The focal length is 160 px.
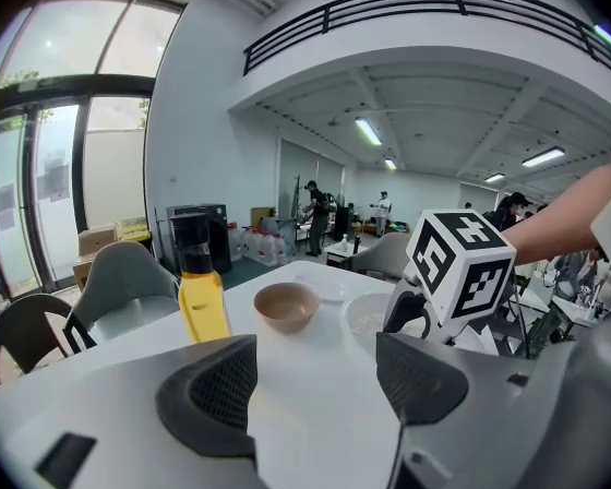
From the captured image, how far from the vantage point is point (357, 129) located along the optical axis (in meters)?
4.150

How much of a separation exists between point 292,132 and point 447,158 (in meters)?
5.398

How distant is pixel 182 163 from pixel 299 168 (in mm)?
3457

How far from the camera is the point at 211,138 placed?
284.7cm

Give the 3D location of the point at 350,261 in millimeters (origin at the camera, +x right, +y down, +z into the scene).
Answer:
(364, 135, 1295)

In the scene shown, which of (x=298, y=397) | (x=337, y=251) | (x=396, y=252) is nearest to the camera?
(x=298, y=397)

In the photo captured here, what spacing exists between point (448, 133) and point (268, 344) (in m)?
5.361

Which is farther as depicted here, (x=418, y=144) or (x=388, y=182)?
(x=388, y=182)

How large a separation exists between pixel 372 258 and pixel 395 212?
7.415 meters

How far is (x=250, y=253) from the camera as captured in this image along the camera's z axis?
10.616ft

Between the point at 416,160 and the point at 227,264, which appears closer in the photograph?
the point at 227,264

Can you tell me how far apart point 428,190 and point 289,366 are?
9044mm

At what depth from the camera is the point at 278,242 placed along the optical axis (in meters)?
3.267

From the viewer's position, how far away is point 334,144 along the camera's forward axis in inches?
236.01

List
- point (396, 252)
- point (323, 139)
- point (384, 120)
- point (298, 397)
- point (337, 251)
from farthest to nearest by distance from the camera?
point (323, 139) > point (384, 120) > point (337, 251) > point (396, 252) > point (298, 397)

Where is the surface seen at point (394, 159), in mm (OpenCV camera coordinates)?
(3535, -3508, 5852)

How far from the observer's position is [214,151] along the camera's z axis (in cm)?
299.1

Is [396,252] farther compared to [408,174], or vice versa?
[408,174]

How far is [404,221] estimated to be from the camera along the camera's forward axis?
7358mm

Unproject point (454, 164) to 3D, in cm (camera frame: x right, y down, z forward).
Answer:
(560.3, -322.2, 466.6)

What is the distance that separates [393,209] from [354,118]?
5153mm

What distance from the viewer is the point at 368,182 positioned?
24.726 feet

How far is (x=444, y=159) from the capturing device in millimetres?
4615
